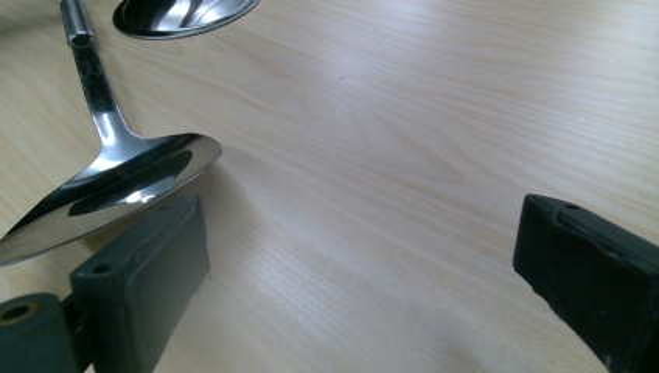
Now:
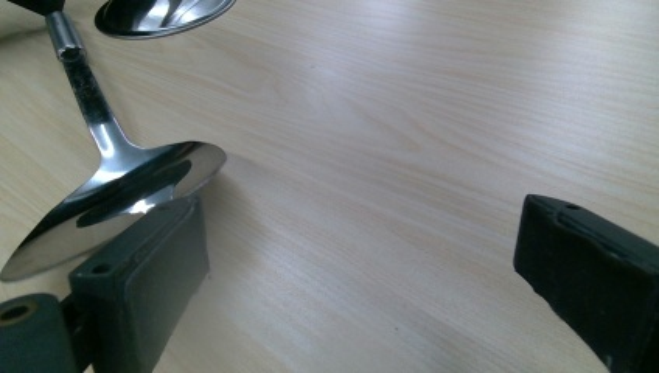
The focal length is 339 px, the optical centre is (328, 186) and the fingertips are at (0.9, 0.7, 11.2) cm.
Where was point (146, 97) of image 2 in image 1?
[162, 104]
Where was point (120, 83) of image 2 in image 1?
[135, 87]
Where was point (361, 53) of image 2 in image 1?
[389, 62]
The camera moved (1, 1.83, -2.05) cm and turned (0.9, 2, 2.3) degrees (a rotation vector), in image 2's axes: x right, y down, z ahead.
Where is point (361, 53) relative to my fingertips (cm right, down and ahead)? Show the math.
Match in image 1: (389, 62)
Lens distortion: small
Without the rotation = (389, 62) rotated by (-0.9, -2, -2.3) degrees = (372, 67)
Shift in y = 67 - 53 = 14 px
Pixels from centre = 67 - 186 = -119 px
Depth = (focal length · move down - pixels from centre · move ahead) / shift = (339 · 1.83 - (-119) · (-2.05)) / 14 = (620.37 - 243.95) / 14 = 376.42 / 14 = 26.9 cm
Right of the camera = (x - centre x) · depth / focal length = (361 - 328) · 26.9 / 339 = 2.6 cm
Down from the camera = (y - centre y) · depth / focal length = (53 - 186) · 26.9 / 339 = -10.6 cm
Offset = (right, down, depth) - fingertips = (2.6, -10.6, 26.9) - (0.9, 0.7, 11.2) = (1.7, -11.3, 15.7) cm
Would closing now pinch that exact spot? no
